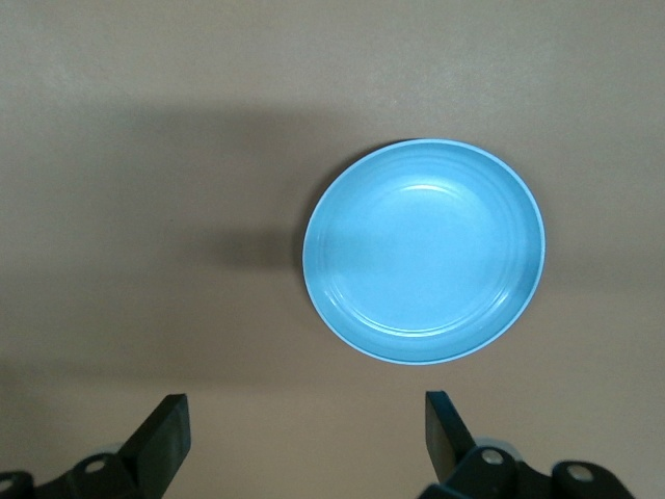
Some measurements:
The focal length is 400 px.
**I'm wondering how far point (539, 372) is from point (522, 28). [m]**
0.305 m

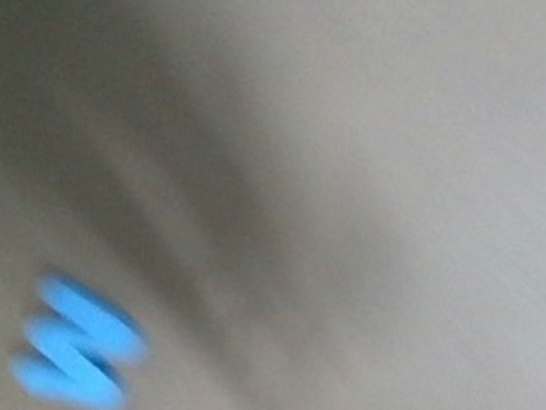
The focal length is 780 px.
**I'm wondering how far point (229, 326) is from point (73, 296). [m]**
0.049 m

